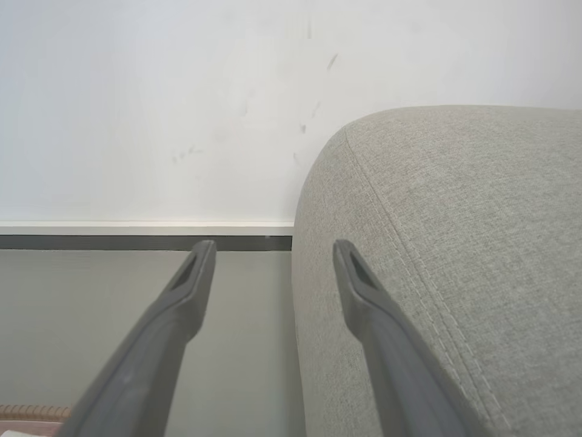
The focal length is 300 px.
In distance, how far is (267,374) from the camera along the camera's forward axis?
406 millimetres

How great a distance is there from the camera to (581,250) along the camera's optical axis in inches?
4.96

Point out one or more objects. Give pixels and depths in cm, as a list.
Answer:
- wall [79,110]: 43.1 cm

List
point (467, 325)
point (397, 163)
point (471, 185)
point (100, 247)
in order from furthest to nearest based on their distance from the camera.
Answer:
point (100, 247)
point (397, 163)
point (471, 185)
point (467, 325)

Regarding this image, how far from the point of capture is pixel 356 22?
15.34 inches

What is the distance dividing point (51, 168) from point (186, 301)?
1.818ft

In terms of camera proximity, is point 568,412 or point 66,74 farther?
point 66,74

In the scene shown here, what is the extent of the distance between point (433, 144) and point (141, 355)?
22.7 centimetres

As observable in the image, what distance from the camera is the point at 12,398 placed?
34.7 cm

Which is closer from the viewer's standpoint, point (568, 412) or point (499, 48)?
point (568, 412)

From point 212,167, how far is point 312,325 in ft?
1.138

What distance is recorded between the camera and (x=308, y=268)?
0.272 m

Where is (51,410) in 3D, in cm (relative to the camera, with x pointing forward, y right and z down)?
(23.3, -21.3, 17.0)

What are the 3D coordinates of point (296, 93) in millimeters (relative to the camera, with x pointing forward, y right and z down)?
(434, 8, -178)

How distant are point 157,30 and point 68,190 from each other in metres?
0.316

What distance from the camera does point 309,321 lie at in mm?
241

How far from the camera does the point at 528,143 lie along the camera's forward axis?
0.681 feet

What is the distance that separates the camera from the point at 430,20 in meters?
0.392
